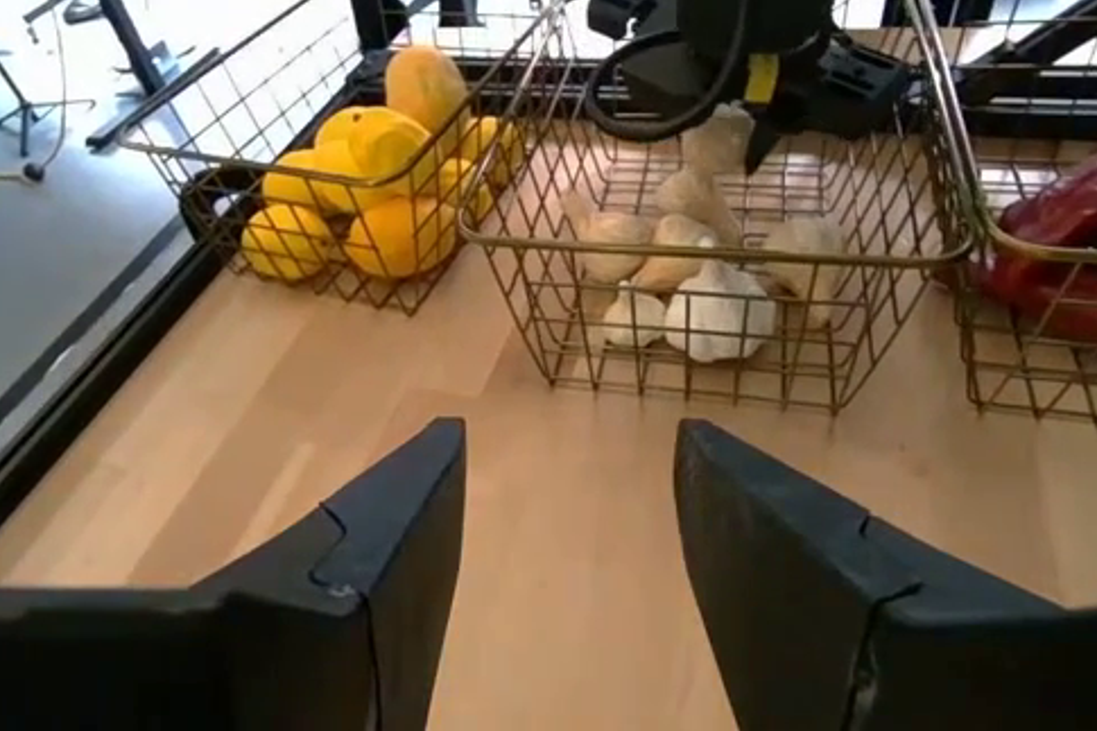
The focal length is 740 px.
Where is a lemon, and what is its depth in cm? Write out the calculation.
Pixel: (286, 238)
Edges: (243, 242), (333, 242)
Apparent span = 333 - 243 = 90 px
Actual span ~ 6.4 cm
Distance = focal length * actual span / apparent span = 740 * 6.4 / 90 = 52.6 cm
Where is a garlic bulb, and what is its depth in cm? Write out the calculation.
Pixel: (704, 338)
Edges: (686, 349), (753, 282)
Apparent span = sqrt((753 - 686)**2 + (349 - 282)**2) = 95 px
Actual span ~ 5.4 cm
Distance = focal length * actual span / apparent span = 740 * 5.4 / 95 = 42.1 cm
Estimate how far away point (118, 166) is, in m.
2.627
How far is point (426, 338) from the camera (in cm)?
46.2
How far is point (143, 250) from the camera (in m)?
2.209
